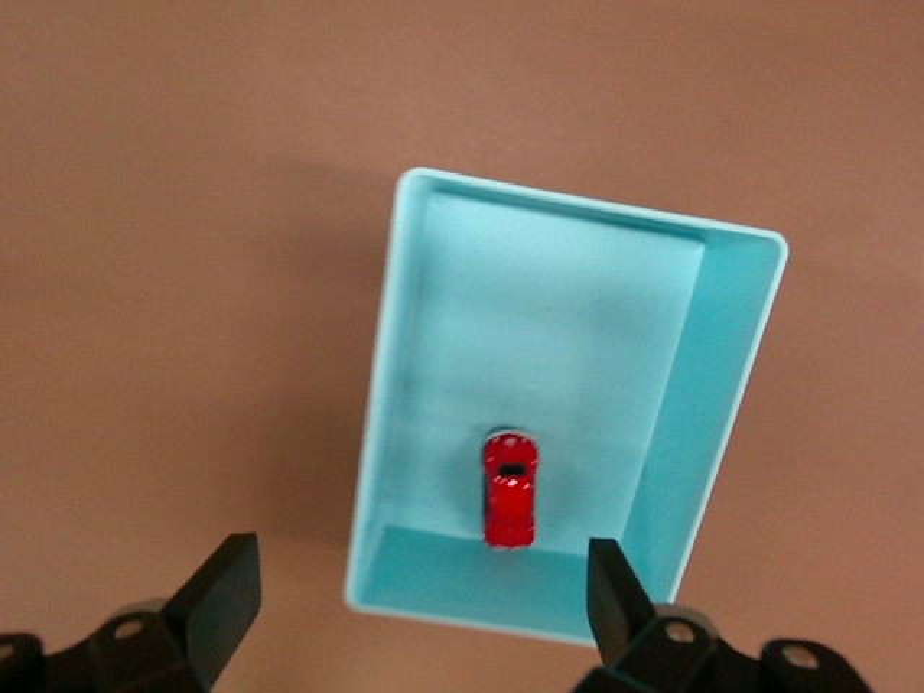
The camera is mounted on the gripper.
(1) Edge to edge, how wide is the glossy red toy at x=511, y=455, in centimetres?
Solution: About 3.9 cm.
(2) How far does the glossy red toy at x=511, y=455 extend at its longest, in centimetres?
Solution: About 10.0 cm.
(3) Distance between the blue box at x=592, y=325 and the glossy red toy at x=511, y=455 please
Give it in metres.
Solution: About 0.124 m.
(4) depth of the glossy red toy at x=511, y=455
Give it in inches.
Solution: About 18.0 in.
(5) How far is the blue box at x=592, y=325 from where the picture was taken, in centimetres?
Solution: About 44.8 cm.
